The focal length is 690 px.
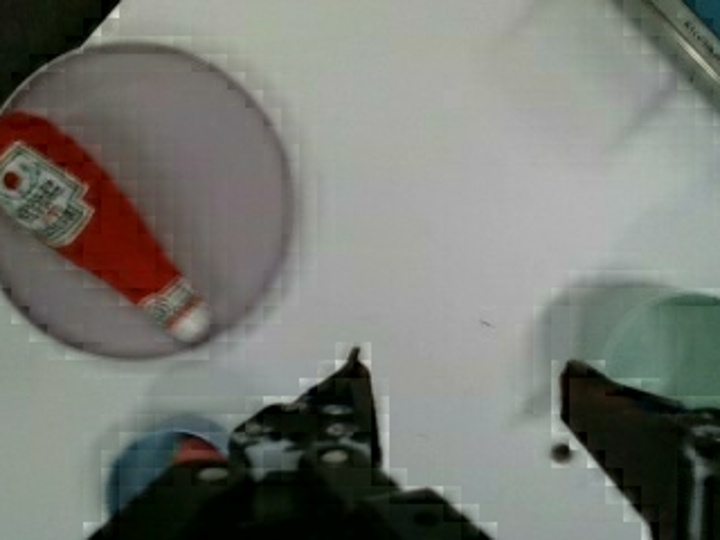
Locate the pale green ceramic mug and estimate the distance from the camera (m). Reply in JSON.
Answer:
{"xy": [676, 343], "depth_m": 0.560}

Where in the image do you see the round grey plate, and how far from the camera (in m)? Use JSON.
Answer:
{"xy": [221, 145], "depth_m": 0.534}

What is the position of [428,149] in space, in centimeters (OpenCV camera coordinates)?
(5.4, -9.6, 55.0)

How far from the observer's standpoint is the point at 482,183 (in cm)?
55.2

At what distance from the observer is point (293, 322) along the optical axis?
1.802ft

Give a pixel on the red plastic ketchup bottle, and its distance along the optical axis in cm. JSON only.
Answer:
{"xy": [79, 230], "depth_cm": 48.8}

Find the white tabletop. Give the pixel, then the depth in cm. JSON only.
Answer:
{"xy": [435, 169], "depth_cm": 55.0}

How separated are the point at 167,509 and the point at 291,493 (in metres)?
0.020

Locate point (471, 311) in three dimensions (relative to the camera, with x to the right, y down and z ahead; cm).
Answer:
(8.9, 3.3, 55.4)

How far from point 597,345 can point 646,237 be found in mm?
94

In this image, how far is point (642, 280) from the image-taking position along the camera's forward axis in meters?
0.560

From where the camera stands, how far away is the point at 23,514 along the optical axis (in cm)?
53.9

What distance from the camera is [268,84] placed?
53.8 centimetres

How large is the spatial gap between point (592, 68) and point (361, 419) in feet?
1.652

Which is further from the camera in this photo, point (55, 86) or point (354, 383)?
point (55, 86)

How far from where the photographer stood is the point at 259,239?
54.0cm

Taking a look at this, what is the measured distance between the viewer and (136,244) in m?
0.499

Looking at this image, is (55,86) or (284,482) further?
(55,86)

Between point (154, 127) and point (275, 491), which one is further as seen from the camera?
point (154, 127)

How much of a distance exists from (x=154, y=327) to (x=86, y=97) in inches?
7.28

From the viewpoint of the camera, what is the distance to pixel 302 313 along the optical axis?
55.0 centimetres
